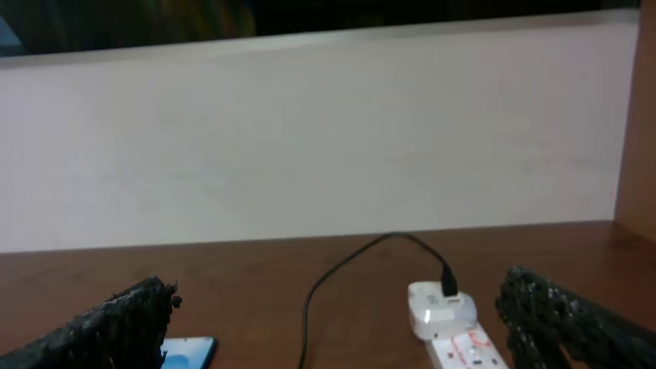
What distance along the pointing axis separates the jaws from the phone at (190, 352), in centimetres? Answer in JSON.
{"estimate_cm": 19.2}

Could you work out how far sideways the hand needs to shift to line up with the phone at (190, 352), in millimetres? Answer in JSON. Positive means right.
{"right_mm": -156}

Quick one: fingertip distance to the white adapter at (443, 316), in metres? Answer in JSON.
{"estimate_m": 0.298}

